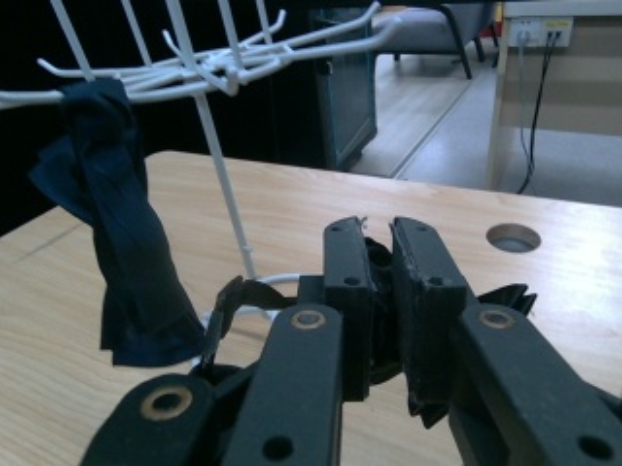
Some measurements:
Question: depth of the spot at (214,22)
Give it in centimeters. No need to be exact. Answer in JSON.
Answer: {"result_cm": 132}

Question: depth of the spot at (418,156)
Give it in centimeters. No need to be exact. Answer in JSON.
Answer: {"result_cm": 198}

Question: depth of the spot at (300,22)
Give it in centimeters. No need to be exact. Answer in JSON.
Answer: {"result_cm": 130}

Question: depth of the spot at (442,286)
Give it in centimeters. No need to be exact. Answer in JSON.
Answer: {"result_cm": 7}

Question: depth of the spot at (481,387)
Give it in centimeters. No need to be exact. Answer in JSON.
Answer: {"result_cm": 6}

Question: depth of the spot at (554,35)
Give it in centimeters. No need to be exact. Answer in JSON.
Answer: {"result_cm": 115}

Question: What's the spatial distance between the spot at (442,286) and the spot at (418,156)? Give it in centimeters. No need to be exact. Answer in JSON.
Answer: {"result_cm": 201}

